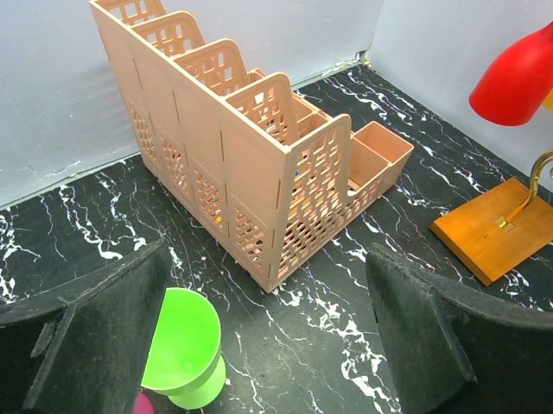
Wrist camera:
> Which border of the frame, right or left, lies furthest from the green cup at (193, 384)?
right
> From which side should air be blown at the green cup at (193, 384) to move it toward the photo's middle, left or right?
left
